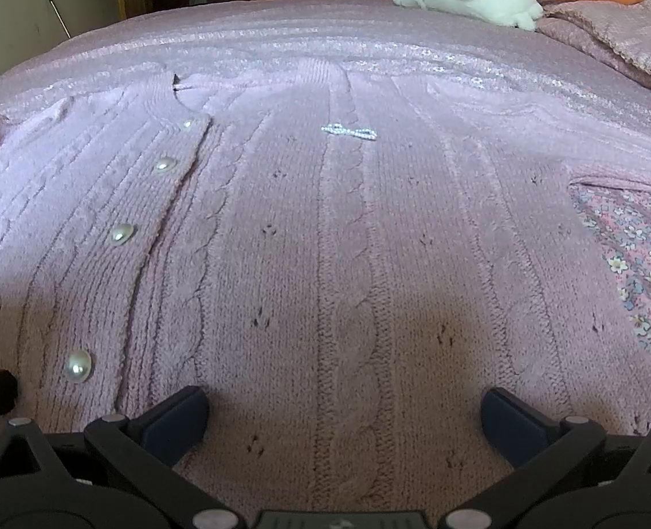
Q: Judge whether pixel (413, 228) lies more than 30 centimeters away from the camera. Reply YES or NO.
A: NO.
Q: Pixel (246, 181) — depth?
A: Approx. 23.3 centimeters.
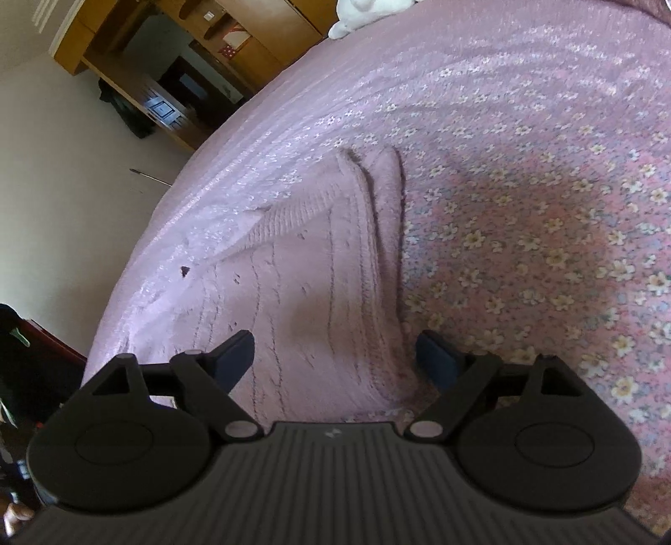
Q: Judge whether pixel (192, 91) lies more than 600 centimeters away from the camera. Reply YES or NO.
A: NO.
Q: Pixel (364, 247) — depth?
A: Approx. 20.1 centimeters.
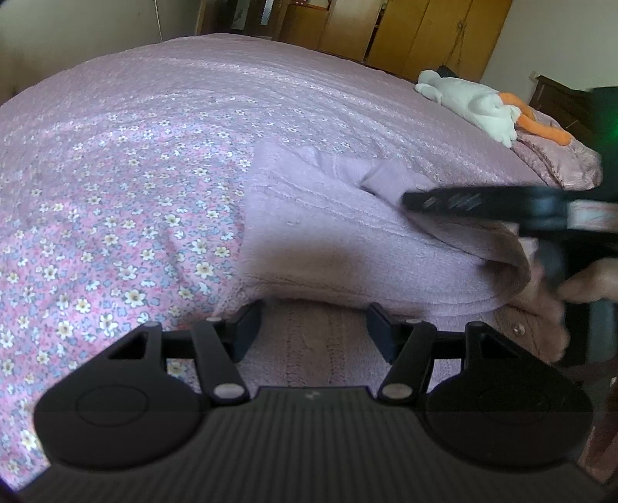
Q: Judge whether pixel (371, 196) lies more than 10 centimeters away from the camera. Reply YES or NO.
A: YES.
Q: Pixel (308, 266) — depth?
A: Approx. 17.4 centimeters.
